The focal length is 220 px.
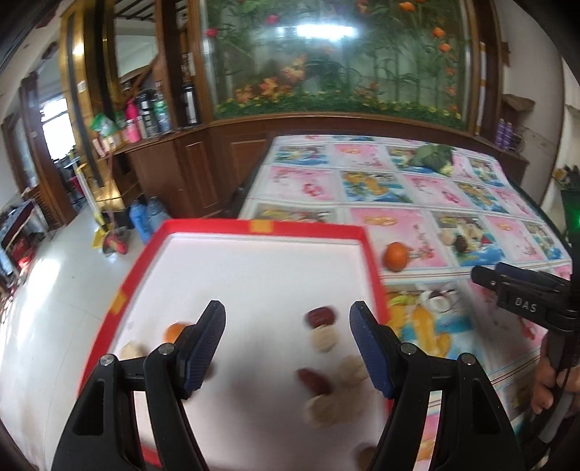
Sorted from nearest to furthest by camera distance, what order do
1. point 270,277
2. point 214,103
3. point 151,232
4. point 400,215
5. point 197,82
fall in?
point 270,277 → point 400,215 → point 197,82 → point 214,103 → point 151,232

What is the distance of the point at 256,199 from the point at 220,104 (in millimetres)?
1219

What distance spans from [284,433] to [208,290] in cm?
15.4

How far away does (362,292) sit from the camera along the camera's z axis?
21.5 cm

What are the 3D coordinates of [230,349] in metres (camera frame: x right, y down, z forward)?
(-0.049, 0.088, 0.171)

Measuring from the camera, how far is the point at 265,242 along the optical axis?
0.270m

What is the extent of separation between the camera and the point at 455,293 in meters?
0.203

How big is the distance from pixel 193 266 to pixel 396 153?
54.1cm

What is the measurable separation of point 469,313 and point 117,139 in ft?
6.501

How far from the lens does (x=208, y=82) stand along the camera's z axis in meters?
1.054

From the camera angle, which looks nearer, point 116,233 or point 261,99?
point 261,99

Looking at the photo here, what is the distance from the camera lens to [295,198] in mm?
362

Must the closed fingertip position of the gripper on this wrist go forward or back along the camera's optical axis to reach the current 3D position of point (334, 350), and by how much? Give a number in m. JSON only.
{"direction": "forward", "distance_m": 0.040}

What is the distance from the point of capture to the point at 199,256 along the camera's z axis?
0.832 ft

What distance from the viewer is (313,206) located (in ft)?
1.138

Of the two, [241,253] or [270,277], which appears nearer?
[270,277]

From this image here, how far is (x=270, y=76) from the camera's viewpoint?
1.023 m

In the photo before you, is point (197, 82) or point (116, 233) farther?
point (116, 233)

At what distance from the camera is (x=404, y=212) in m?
0.321

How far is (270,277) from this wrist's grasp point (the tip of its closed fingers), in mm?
101

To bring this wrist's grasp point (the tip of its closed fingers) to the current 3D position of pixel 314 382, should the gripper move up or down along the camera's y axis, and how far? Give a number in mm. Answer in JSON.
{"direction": "down", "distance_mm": 71}

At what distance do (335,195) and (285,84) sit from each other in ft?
3.586

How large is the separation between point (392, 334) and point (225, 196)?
1607 mm

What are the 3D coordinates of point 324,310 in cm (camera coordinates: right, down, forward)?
(3.2, 5.6, 18.5)

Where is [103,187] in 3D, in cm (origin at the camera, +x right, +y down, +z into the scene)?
(-157.9, -49.7, 138.0)

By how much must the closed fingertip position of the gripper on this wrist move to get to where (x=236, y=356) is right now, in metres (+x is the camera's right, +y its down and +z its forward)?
(-0.043, 0.058, 0.036)

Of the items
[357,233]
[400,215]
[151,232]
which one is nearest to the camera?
[357,233]
